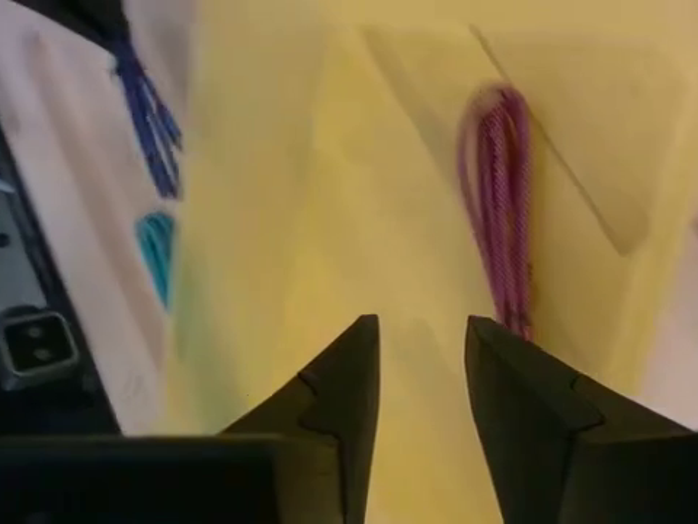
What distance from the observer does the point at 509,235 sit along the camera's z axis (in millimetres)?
183

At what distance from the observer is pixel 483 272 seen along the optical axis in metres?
0.203

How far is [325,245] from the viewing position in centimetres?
25.2

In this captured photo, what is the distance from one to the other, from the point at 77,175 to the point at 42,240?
7.9cm

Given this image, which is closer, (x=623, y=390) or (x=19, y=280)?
(x=623, y=390)

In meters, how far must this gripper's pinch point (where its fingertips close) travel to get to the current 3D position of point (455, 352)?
0.113

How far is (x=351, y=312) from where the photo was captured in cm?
24.5

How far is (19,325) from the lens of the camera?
0.365 meters

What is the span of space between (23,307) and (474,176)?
14.06 inches

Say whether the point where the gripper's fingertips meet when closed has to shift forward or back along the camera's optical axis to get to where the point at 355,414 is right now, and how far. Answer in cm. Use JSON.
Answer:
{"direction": "back", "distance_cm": 4.1}

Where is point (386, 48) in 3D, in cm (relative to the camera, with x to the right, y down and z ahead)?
(1.8, -10.1, 22.3)

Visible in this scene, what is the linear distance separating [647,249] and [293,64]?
0.193 meters

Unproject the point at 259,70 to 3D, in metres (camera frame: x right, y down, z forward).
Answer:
(-0.049, -0.107, 0.268)

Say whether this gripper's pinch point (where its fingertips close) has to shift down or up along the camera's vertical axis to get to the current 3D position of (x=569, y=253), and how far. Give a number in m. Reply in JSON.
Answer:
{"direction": "up", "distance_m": 0.021}

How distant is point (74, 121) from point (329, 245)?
10.05 inches

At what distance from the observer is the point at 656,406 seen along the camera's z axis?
169 millimetres

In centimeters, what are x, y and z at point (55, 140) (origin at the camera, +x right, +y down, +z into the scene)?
(-23.3, -9.7, 39.5)

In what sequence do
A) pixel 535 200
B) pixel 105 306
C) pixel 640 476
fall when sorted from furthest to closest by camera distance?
pixel 105 306 → pixel 535 200 → pixel 640 476

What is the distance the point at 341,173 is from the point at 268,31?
0.305ft

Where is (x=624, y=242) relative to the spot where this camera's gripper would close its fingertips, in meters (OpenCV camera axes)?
(0.085, -0.026, 0.063)

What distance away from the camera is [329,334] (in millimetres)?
254

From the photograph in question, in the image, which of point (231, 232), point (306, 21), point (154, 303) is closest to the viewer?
point (306, 21)

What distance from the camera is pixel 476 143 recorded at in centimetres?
19.6

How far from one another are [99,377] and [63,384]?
0.025 meters

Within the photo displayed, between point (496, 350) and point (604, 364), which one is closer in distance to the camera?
point (496, 350)

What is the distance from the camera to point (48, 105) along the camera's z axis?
39.6cm

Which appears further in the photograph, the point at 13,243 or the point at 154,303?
the point at 13,243
